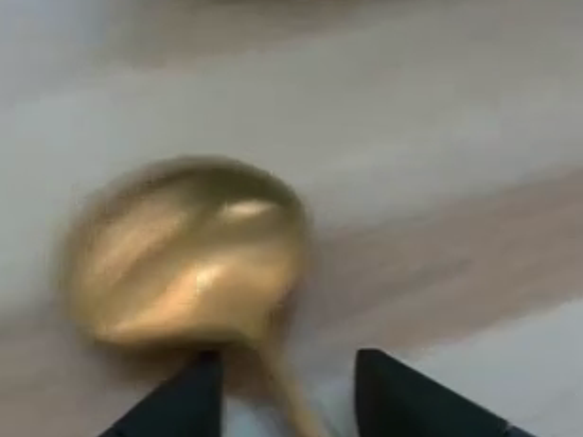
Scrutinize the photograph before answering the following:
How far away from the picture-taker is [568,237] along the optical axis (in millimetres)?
126

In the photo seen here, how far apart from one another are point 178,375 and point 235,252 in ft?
0.075

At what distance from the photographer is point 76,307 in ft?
0.322

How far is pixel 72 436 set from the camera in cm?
9.5

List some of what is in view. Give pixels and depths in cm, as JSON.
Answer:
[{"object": "gold spoon", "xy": [186, 277], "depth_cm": 10.0}]

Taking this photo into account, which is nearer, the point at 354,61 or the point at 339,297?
the point at 339,297

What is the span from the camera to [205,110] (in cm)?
13.0

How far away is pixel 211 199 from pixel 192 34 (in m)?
0.056

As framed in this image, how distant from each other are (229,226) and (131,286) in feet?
0.064

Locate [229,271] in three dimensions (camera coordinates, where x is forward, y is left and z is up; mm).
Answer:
(101, 10, -9)

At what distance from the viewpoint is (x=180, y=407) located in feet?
0.255

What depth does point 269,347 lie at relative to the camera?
101 mm

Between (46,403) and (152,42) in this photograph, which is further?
(152,42)

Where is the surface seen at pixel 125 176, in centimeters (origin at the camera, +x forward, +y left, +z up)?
(12.0, 3.3, 0.8)

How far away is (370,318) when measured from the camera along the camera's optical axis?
11.0 cm

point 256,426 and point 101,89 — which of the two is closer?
point 256,426

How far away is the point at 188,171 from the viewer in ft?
0.359
